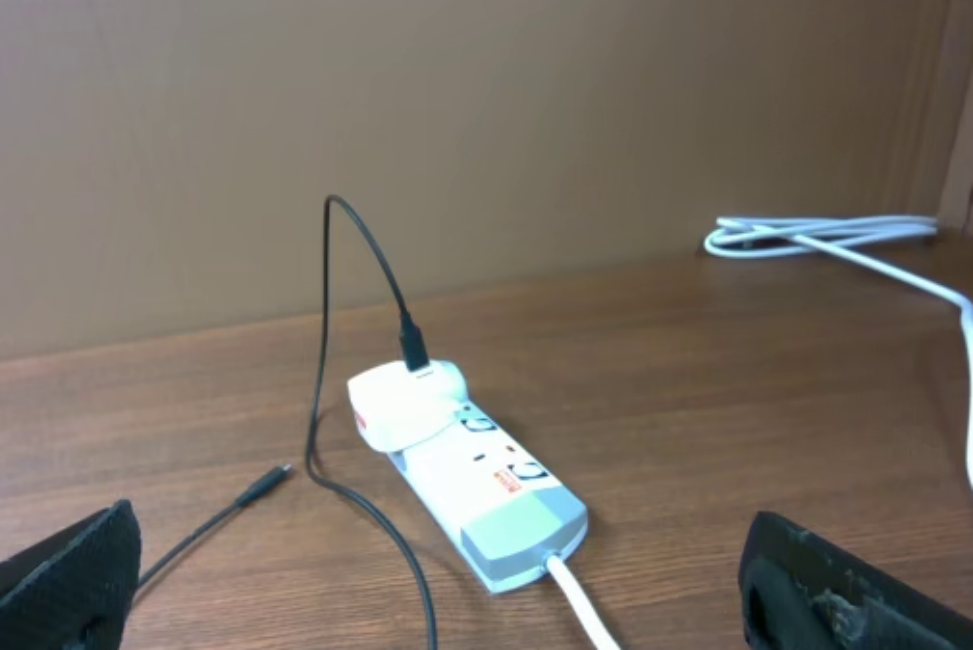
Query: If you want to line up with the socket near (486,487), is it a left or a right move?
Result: right
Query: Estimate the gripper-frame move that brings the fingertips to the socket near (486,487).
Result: Right: 2.3cm, down: 15.4cm and forward: 19.5cm.
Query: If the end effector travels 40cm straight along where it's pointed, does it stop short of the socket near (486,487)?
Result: No.
